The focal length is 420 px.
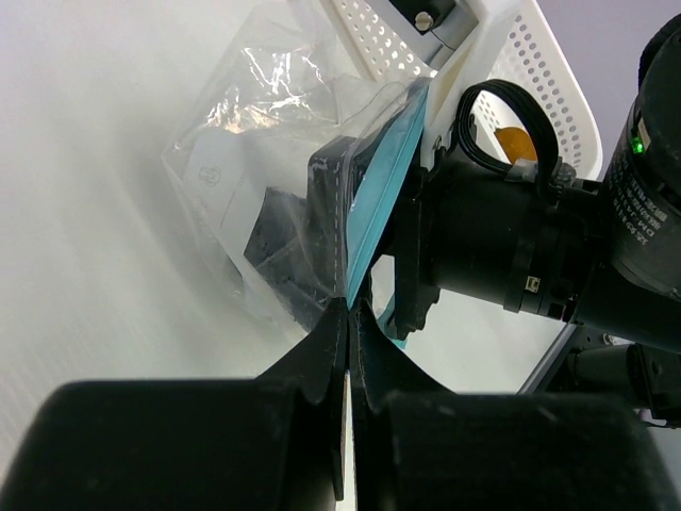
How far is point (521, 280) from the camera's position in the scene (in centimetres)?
15.5

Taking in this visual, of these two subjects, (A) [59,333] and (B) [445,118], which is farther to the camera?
(A) [59,333]

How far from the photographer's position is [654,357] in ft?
1.213

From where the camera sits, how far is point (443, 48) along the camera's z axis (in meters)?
0.134

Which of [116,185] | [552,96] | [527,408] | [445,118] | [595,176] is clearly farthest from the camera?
[552,96]

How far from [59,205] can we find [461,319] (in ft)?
1.001

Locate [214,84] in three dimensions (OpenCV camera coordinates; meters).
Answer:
(-0.089, -0.116, 0.278)

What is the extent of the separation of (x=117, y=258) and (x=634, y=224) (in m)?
0.227

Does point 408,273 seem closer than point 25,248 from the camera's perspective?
Yes

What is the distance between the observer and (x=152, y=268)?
227 millimetres

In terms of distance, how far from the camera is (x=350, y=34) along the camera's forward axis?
378mm

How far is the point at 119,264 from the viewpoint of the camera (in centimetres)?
21.8

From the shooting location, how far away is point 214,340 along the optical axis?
236 mm

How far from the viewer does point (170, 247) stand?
236 mm

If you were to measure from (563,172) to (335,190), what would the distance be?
86 mm

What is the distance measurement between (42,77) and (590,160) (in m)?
0.475

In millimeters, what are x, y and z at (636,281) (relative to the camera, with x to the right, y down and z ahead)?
(89, 8, 126)
